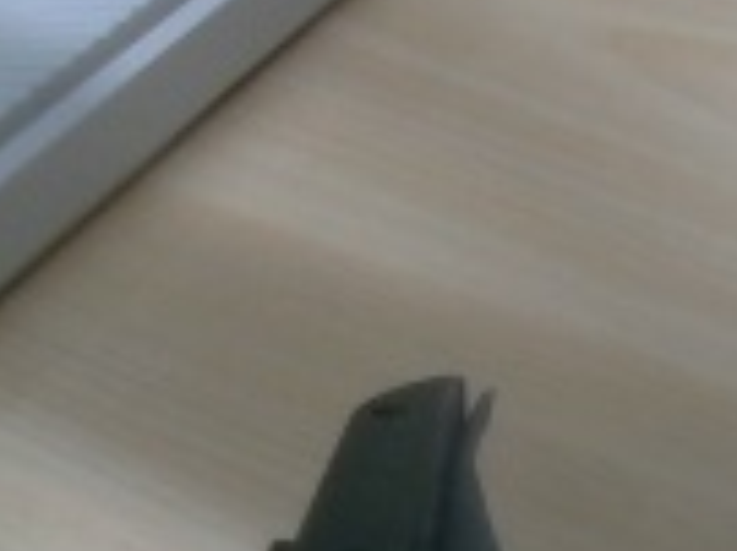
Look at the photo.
Okay, the spot at (199, 515) versus the spot at (630, 95): which one's closer to the camera?
the spot at (199, 515)
Quick one: depth of the spot at (232, 520) (cm)?
15.7 centimeters
What's the distance to the spot at (570, 275) from the camera position (cm)?
17.6 centimeters
